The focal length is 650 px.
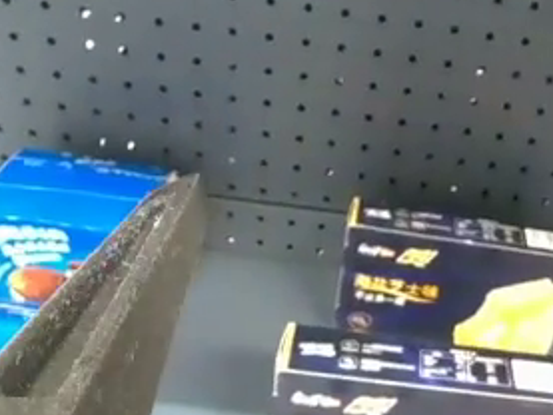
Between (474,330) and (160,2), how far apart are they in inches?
13.62

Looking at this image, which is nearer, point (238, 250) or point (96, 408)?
point (96, 408)

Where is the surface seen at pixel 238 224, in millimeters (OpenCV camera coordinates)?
(-30, 15, 589)

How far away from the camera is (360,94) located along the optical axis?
20.31 inches

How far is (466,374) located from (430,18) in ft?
0.868

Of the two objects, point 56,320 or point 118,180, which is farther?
point 118,180

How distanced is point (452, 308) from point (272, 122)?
0.208 m

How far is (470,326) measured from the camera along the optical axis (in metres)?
0.502

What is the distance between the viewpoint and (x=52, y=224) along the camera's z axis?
483 millimetres

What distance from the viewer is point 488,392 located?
13.47 inches

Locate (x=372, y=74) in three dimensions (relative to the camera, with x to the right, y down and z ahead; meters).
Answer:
(0.076, -0.103, 0.505)

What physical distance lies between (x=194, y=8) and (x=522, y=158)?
28.1cm

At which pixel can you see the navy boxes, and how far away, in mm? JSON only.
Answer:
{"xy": [438, 410], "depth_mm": 353}

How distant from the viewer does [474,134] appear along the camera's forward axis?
1.683 feet

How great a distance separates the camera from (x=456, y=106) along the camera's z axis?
50.4cm

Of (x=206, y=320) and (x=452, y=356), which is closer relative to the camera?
(x=452, y=356)

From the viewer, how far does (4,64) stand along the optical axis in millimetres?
558

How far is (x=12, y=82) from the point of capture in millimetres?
565
